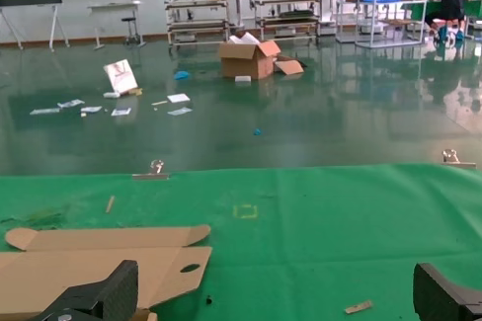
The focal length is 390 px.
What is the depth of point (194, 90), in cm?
428.7
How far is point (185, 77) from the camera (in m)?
4.75
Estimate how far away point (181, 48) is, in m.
6.30
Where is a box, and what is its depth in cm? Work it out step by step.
Position in the image: (241, 59)
Endpoints: (221, 61), (273, 59)
Size in the image = sqrt((273 - 221)^2 + (61 - 59)^2) = 52 px
True size ≈ 58.4 cm
Distance = focal length * true size / size in the image = 390 * 58.4 / 52 = 438.0 cm
